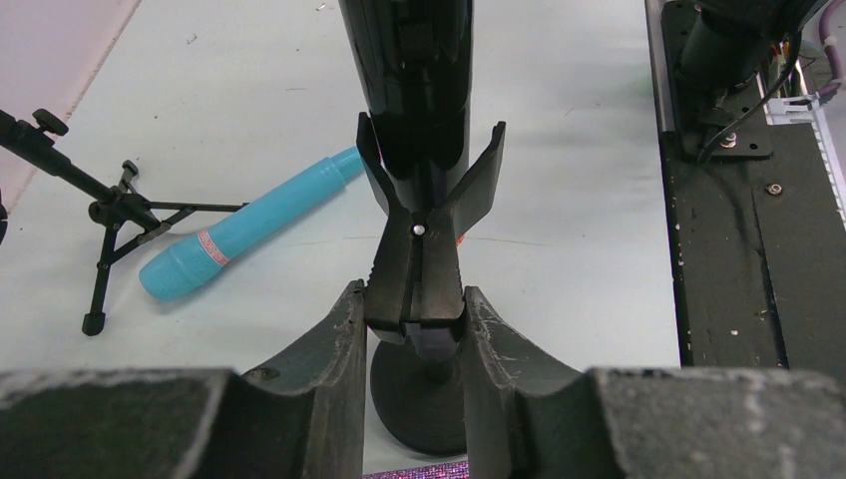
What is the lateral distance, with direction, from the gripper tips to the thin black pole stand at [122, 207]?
27.3 centimeters to the left

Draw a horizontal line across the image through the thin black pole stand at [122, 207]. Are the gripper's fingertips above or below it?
below

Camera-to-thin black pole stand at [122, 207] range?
38.4 centimeters

